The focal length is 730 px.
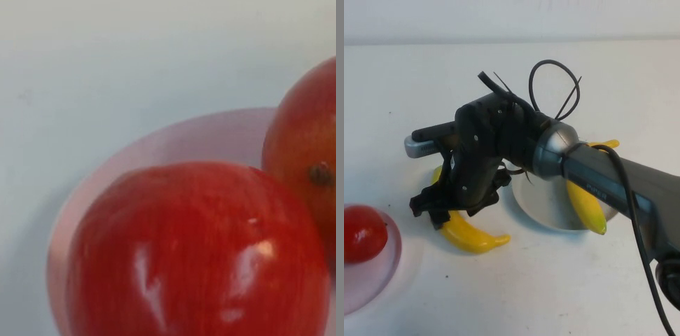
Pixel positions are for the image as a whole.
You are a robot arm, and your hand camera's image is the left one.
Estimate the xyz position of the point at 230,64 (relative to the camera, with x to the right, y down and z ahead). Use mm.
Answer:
(34, -57, 412)

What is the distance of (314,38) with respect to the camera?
0.431 metres

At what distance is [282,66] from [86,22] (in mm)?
123

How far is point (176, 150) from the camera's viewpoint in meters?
0.333

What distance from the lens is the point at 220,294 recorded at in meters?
0.190

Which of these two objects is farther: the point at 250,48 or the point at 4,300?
the point at 250,48

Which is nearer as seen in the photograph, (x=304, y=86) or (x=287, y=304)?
(x=287, y=304)

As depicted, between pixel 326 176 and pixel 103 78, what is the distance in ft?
0.616

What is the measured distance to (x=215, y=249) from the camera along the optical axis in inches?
7.56

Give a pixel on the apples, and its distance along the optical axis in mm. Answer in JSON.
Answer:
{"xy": [198, 284], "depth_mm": 190}

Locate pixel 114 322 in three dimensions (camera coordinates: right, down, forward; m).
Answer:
(-0.014, 0.042, 0.196)

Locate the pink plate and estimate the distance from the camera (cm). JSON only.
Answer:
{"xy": [161, 144], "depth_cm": 33.1}

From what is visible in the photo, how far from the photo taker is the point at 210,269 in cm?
19.0

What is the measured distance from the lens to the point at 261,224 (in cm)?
19.9

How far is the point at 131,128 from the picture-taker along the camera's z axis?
1.204 ft

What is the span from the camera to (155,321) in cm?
19.1

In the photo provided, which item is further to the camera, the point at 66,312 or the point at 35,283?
the point at 35,283

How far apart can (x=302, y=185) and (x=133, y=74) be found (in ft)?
0.577

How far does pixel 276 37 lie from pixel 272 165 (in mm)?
184
